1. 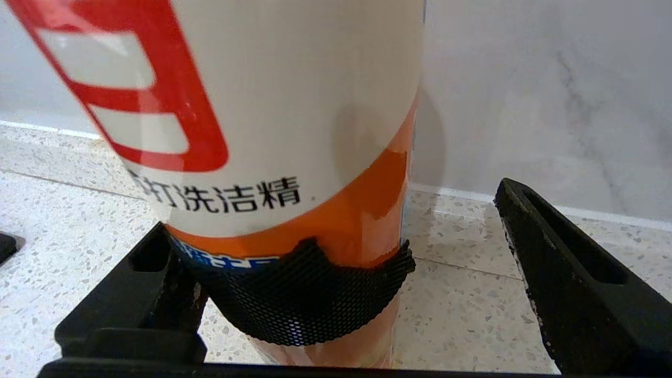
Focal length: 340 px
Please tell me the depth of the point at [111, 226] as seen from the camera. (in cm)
24.0 cm
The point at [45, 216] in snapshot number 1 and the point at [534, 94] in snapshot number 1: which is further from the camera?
the point at [45, 216] in snapshot number 1
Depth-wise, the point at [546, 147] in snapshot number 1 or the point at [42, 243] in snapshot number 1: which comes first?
the point at [546, 147] in snapshot number 1
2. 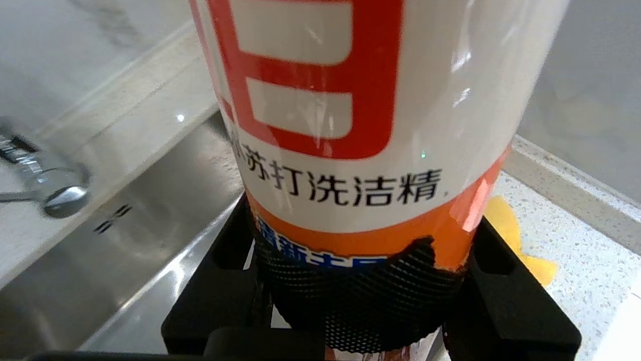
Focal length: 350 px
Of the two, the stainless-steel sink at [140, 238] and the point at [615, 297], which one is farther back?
the stainless-steel sink at [140, 238]
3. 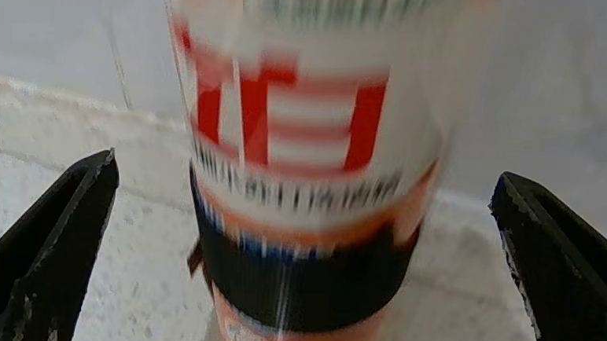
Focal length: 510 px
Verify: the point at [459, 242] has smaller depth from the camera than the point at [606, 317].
no
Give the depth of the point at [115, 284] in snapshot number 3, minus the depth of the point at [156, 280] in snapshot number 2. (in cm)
-32.8 cm
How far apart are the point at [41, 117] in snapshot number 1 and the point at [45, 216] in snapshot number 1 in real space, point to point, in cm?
7.7 cm
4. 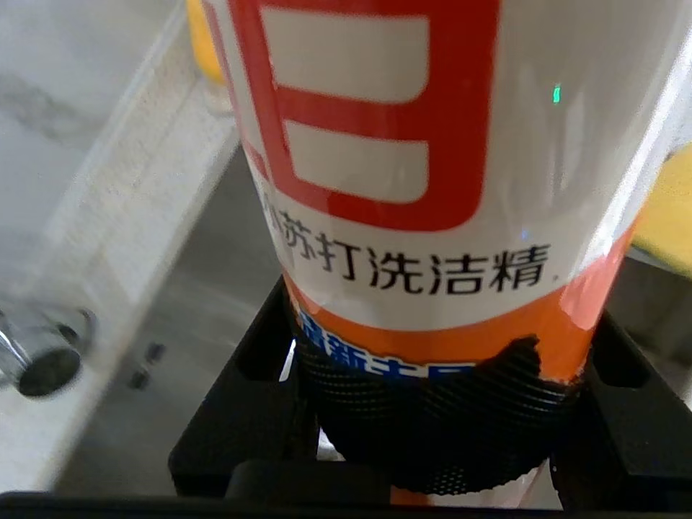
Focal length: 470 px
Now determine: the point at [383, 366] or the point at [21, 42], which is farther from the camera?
the point at [21, 42]
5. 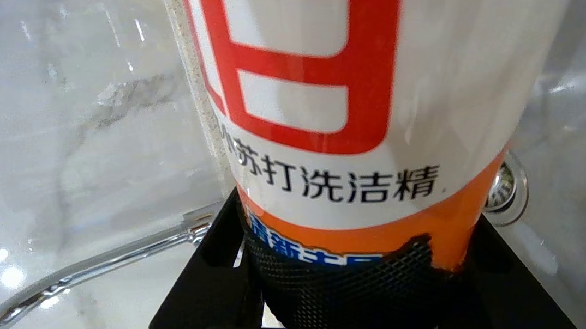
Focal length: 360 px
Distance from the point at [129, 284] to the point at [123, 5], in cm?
36.9 cm
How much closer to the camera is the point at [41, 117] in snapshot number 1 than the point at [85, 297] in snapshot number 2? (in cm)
21.7 cm
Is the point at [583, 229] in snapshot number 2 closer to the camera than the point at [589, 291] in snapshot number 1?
no
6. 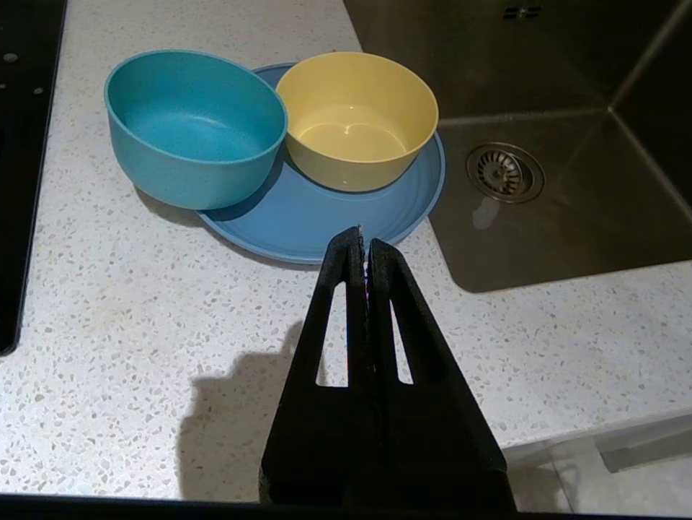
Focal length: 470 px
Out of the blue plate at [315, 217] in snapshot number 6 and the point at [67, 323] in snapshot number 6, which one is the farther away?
the blue plate at [315, 217] in snapshot number 6
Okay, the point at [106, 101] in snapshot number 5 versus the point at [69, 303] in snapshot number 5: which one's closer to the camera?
the point at [106, 101] in snapshot number 5
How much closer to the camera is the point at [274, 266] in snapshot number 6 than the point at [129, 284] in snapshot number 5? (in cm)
18.6 cm
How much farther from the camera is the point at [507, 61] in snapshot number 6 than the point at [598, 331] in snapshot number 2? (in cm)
38.4 cm
